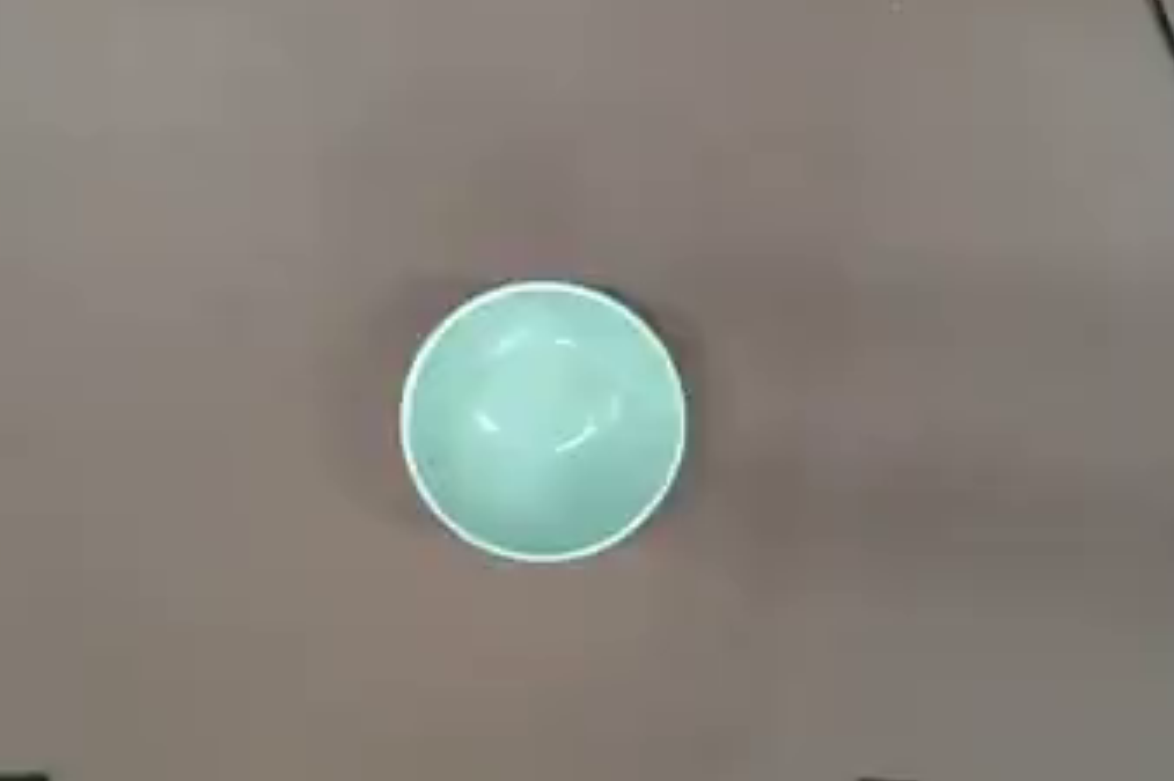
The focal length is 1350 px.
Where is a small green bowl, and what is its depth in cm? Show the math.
Location: (547, 425)
Endpoints: (401, 423), (689, 423)
Span in the image = 689 - 401 = 288 px
Actual span ≈ 12.4 cm
Distance from the camera = focal length · actual span / span in the image = 1350 · 12.4 / 288 = 58.1 cm
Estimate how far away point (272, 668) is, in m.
0.640
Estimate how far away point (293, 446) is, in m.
0.625
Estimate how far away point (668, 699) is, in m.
0.641
